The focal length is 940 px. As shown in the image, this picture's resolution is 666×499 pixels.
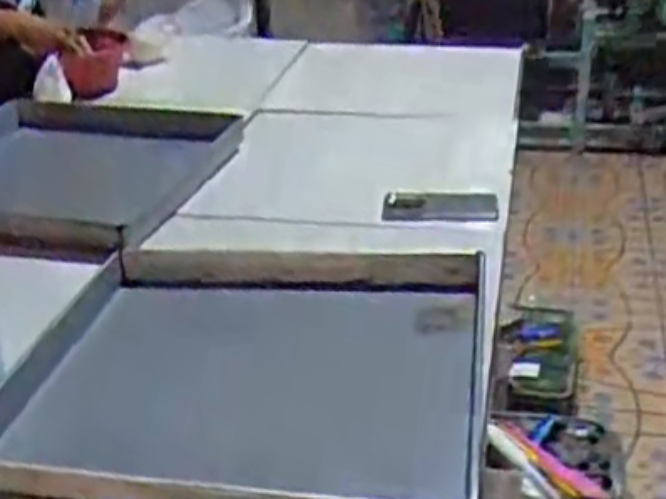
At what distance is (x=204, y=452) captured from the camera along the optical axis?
1452 mm

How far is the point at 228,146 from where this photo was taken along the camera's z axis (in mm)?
1567

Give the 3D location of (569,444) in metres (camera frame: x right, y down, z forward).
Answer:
(0.284, 0.235, 1.133)

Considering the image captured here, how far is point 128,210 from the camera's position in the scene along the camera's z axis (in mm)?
1720

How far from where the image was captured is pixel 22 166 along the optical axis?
1.734 m

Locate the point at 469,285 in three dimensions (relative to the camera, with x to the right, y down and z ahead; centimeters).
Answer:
(15.6, 4.2, 108.1)

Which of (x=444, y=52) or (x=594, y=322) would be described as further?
(x=594, y=322)

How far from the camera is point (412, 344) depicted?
120.2 cm

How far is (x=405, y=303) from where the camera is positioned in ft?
3.776

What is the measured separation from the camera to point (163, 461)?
143.8 cm

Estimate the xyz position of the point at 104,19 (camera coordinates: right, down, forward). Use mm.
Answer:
(-505, -507, 2072)

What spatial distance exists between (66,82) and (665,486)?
1.581 m

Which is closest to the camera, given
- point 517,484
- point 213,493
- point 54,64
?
point 213,493

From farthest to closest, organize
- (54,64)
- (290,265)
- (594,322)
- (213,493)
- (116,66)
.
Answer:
(594,322) > (116,66) > (54,64) > (290,265) > (213,493)

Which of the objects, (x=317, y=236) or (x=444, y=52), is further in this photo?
(x=444, y=52)

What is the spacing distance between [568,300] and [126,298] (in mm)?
1928

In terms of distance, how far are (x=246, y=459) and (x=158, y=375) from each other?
0.224 meters

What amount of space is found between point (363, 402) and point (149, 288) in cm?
34.3

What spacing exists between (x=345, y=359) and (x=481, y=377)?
0.250m

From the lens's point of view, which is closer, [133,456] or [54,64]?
[133,456]

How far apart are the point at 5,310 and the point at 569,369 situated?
1614mm

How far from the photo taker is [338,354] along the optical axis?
1.259 metres

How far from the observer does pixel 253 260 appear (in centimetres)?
114.9
